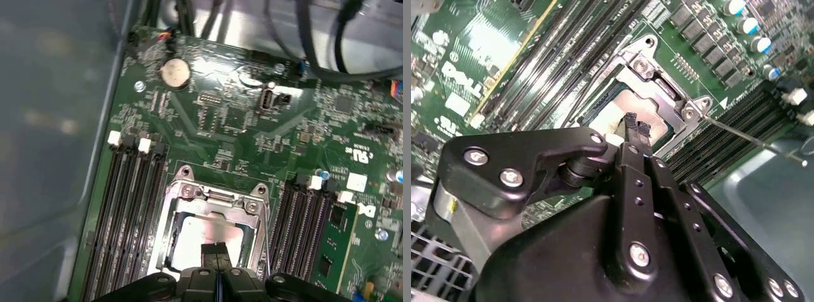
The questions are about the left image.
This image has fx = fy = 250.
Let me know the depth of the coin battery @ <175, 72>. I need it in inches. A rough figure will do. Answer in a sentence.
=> It's 7 inches away.
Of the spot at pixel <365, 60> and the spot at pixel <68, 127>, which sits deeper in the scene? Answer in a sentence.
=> That would be the spot at pixel <365, 60>.
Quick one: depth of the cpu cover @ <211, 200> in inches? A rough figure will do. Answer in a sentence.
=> Its depth is about 7 inches.
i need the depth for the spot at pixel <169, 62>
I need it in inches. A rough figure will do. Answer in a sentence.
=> Its depth is about 7 inches.
